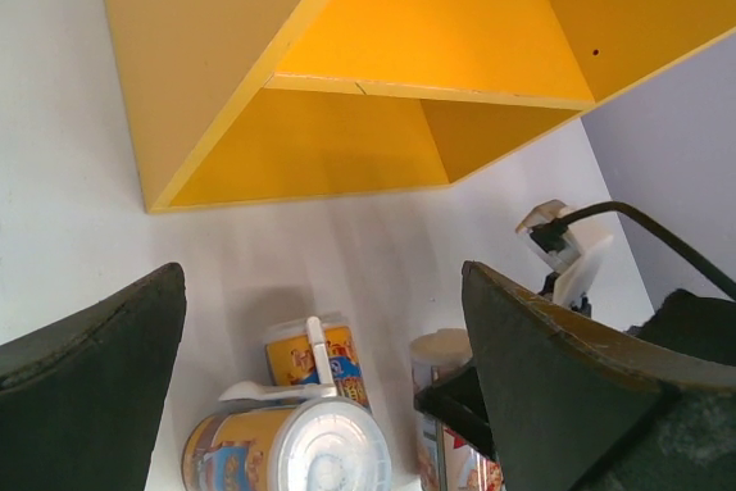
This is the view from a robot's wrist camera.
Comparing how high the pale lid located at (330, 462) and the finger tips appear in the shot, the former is lower.
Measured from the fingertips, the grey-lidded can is 11.6 in away.
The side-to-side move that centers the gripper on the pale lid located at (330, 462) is 0.1 in to the right.
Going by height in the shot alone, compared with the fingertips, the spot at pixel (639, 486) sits lower.
